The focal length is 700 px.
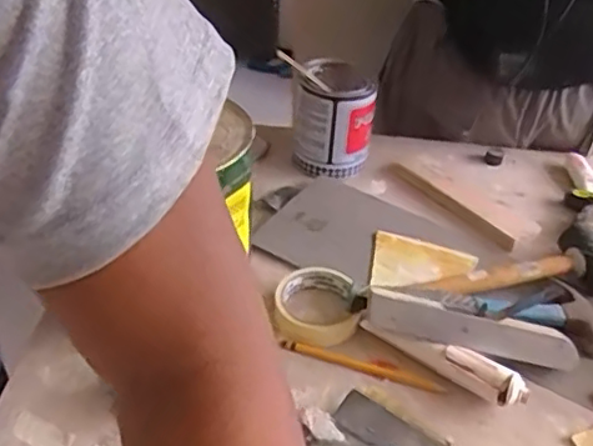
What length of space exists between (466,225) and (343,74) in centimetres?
25.8

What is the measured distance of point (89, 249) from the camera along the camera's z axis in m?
0.241

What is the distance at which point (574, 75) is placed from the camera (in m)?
0.907

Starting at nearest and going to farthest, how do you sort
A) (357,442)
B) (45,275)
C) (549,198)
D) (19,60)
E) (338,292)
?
1. (19,60)
2. (45,275)
3. (357,442)
4. (338,292)
5. (549,198)

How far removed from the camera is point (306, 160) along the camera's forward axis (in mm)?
932

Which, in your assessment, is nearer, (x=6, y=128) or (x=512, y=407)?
(x=6, y=128)

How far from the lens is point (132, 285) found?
25.7 cm

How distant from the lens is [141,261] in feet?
0.841

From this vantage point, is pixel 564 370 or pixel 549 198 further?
pixel 549 198

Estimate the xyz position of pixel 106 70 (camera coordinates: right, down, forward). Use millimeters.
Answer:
(-63, -50, 231)

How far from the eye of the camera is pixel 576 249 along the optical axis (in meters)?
0.790

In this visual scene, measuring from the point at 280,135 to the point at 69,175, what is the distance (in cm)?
73.5

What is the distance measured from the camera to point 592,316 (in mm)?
735

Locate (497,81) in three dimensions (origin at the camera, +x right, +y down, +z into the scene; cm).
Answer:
(28.3, -19.8, 96.3)

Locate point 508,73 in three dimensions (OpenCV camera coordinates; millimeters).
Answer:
(291, -206, 938)

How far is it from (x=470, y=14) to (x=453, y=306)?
44.7 centimetres

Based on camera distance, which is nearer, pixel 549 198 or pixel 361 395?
pixel 361 395

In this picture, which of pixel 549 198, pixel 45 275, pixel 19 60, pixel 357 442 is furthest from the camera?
pixel 549 198

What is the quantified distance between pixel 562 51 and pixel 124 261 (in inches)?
31.78

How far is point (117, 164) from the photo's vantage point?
0.237 meters

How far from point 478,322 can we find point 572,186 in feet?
1.231

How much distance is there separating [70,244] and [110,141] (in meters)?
0.038

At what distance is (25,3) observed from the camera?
20.7 centimetres
